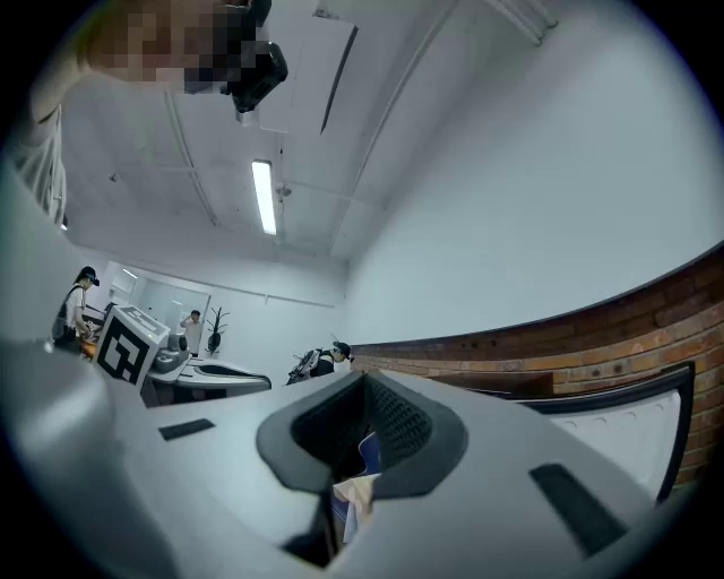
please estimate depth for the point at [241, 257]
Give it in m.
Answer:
2.838 meters
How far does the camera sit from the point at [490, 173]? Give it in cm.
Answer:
66.6 centimeters
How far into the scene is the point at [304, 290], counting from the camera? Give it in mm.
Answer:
3126 millimeters
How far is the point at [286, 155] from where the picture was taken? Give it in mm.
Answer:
1593 millimeters
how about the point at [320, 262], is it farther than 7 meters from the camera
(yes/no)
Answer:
no
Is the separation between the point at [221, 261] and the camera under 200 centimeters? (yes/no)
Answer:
no
